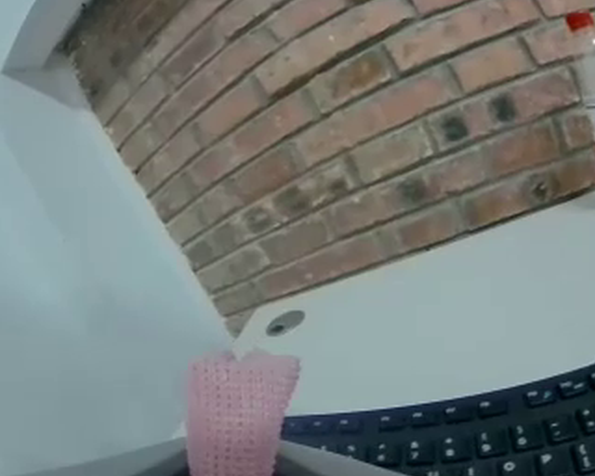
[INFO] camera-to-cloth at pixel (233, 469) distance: 5.7 cm
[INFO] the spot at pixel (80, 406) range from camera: 31.4 cm
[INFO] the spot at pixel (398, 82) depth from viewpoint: 37.9 cm
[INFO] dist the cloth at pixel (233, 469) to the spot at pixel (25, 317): 52.3 cm
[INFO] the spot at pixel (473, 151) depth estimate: 38.2 cm
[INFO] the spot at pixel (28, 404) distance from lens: 26.3 cm
